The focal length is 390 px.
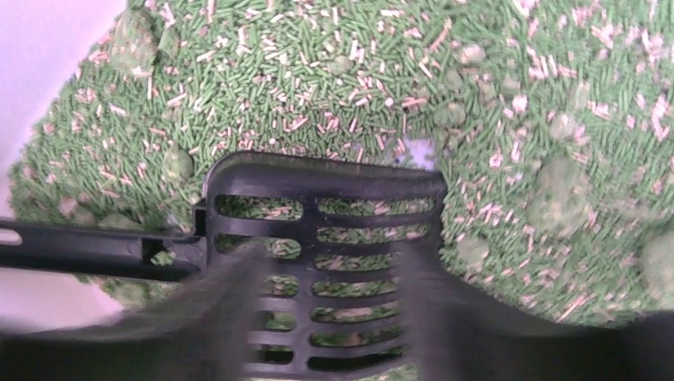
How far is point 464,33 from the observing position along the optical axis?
0.484ft

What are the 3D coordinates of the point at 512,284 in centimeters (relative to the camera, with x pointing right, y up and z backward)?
(8.1, -4.3, -17.6)

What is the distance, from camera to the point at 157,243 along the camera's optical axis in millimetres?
182

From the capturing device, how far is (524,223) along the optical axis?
0.551 feet

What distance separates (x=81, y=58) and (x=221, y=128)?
0.230 feet

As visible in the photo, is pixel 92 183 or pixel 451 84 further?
pixel 92 183

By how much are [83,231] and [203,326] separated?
126mm

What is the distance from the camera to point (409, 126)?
0.549ft

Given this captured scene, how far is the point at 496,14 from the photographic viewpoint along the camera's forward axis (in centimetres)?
14.4

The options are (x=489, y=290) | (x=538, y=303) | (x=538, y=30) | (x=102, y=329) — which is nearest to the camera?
(x=102, y=329)

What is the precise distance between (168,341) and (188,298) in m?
0.014

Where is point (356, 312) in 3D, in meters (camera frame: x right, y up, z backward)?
(0.008, -0.051, -0.160)

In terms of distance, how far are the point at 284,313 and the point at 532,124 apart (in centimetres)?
12.4

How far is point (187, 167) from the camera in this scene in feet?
0.589

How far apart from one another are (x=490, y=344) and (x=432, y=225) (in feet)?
0.304

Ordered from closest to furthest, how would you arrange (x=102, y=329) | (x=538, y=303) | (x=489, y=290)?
(x=102, y=329)
(x=489, y=290)
(x=538, y=303)

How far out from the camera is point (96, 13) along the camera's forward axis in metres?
0.169

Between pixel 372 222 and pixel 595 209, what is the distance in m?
0.097

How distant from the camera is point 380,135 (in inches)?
6.61

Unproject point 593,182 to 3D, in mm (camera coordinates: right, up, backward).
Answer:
(106, 3, -156)

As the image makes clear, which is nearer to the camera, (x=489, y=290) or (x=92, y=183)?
(x=489, y=290)

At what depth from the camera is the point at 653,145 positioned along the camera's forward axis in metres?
0.148

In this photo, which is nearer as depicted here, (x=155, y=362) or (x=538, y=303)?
(x=155, y=362)
